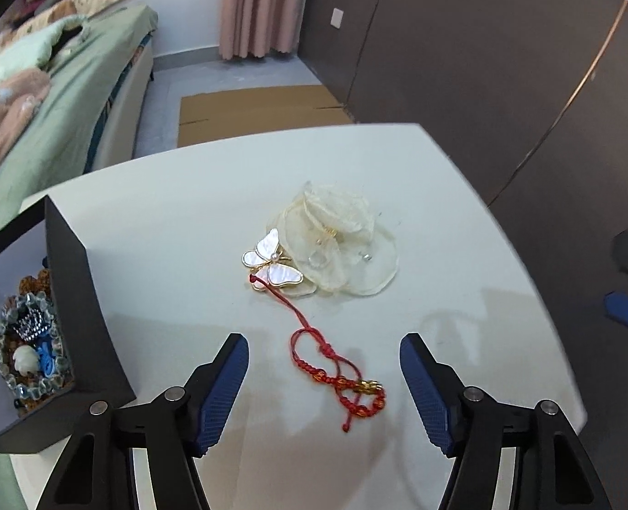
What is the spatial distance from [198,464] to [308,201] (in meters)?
0.172

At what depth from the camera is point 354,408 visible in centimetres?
13.5

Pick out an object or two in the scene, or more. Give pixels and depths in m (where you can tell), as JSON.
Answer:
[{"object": "white tabletop", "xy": [174, 239], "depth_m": 0.171}, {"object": "open black box", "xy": [71, 294]}, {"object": "small gold charm", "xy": [368, 387], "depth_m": 0.141}, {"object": "butterfly brooch", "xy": [275, 266], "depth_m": 0.170}, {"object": "cream fabric flower", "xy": [343, 239], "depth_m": 0.186}, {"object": "red cord bracelet", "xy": [343, 380]}]

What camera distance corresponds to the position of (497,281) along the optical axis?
191 millimetres

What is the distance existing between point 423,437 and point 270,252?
147 mm

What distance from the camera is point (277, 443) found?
0.120 m

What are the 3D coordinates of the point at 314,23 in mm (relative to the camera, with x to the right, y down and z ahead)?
(-9, -1188, 1081)

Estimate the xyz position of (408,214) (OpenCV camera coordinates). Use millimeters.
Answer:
(74, -32, 211)

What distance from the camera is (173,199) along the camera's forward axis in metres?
0.186

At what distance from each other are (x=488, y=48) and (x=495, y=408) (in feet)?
2.330

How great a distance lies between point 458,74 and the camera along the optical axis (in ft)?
1.723

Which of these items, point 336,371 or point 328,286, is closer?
point 336,371

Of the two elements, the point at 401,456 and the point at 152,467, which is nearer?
the point at 152,467

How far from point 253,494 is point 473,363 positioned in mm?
156

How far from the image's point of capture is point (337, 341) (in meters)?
0.154

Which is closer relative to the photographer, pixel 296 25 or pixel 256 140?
pixel 256 140

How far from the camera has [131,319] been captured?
0.139 metres

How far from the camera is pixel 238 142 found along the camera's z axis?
0.228 metres
